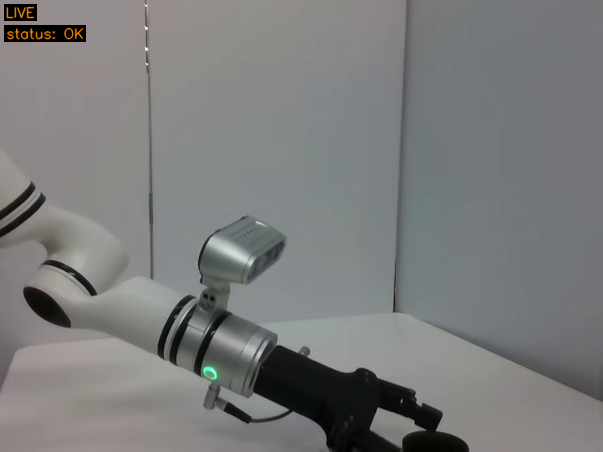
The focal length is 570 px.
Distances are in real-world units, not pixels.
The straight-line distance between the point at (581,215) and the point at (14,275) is 0.698 m.
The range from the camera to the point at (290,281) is 0.896 m.
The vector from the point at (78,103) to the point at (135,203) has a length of 0.149 m.
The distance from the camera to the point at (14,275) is 0.743 m.
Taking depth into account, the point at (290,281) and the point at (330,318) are 0.094 m apart.
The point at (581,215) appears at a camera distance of 0.651 m.
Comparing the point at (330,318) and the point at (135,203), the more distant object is the point at (330,318).
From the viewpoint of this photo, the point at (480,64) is 0.778 m away.
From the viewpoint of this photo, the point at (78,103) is 0.750 m away.
